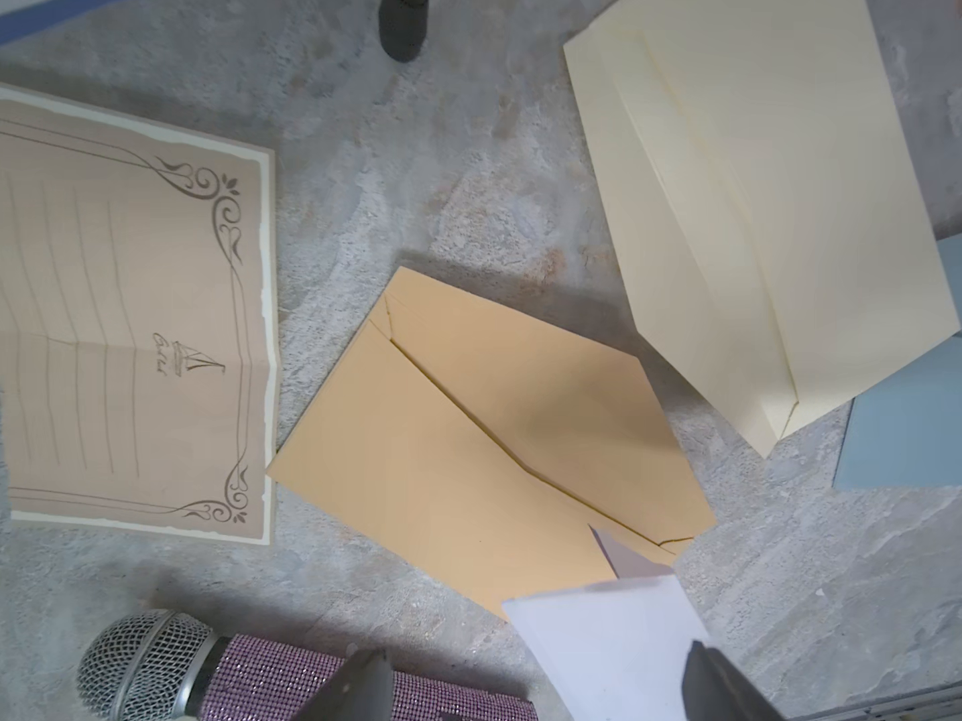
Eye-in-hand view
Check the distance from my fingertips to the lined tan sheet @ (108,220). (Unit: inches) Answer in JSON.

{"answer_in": 9.5}

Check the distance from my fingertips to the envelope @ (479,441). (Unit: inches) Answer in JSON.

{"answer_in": 6.0}

